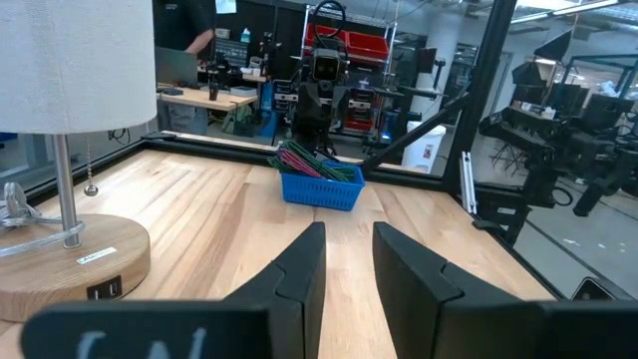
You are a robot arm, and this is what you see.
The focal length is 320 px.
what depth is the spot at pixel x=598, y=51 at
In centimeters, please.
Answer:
346.6cm.
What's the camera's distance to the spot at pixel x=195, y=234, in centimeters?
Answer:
44.1cm.
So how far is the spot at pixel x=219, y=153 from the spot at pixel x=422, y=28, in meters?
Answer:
4.159m.
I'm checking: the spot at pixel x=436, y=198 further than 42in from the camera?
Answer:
Nope.
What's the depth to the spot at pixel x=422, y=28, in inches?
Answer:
162.1in.
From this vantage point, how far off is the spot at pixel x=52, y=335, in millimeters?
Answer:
35mm.
